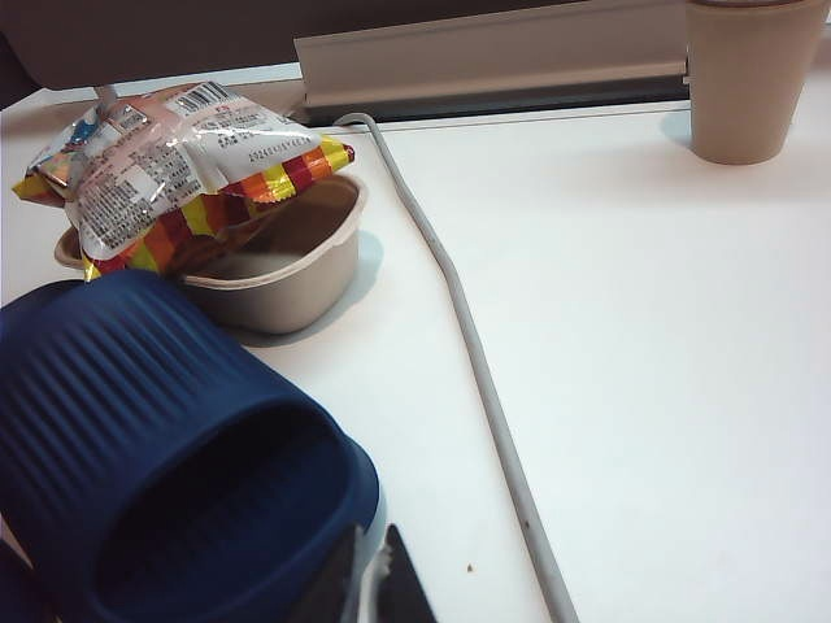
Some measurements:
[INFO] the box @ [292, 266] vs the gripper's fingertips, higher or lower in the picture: Higher
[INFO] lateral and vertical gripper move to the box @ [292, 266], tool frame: Left 5.7 cm / down 4.9 cm
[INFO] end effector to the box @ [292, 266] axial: 18.8 cm
